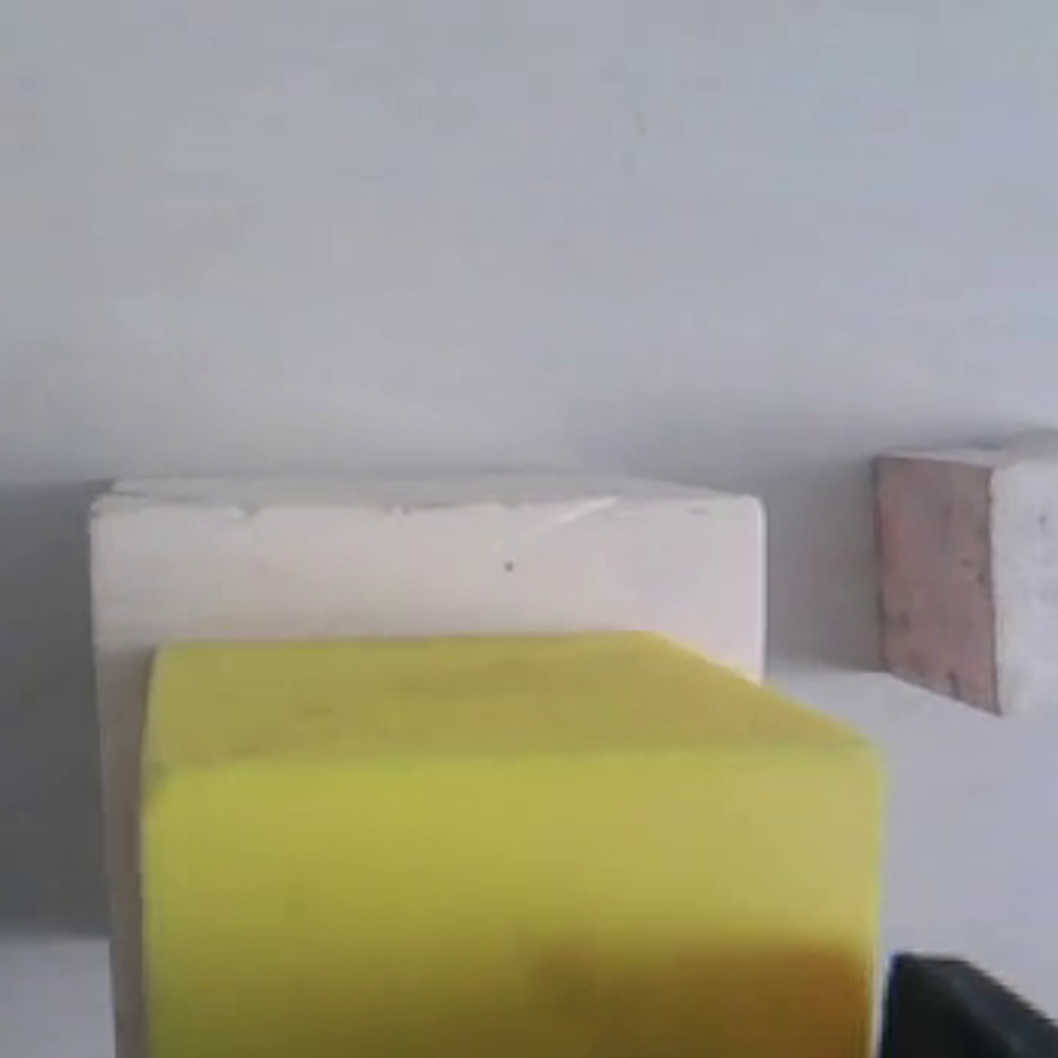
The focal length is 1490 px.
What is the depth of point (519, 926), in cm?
11.6
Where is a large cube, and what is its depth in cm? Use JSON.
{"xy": [513, 907], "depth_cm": 11.5}
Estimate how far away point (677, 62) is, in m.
0.246
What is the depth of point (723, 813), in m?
0.117
